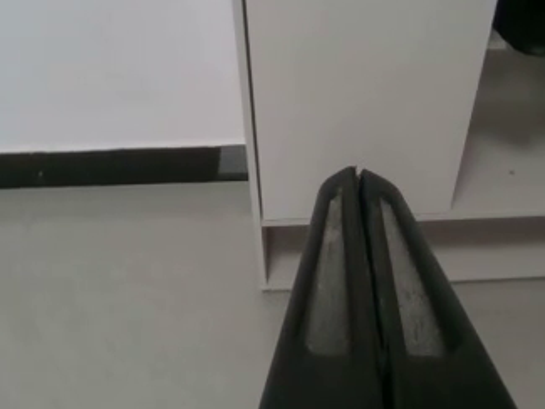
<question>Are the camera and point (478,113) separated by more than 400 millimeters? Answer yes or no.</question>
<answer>yes</answer>
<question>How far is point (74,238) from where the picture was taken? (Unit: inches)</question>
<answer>36.7 inches</answer>
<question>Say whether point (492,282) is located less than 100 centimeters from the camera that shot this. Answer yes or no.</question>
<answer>yes</answer>
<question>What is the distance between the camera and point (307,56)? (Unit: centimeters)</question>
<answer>56.3 centimeters</answer>
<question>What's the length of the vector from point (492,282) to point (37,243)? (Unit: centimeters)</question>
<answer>72.9 centimeters</answer>
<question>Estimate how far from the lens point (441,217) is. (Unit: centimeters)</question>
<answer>72.7 centimeters</answer>
